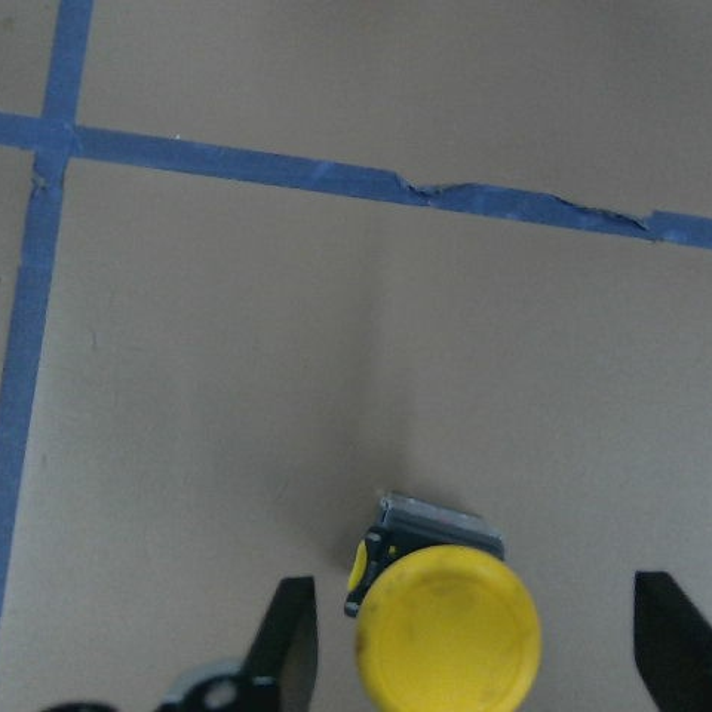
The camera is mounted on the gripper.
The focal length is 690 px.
**distance gripper fingertips→the yellow button at (450, 623)? Answer in cm.**
1.6

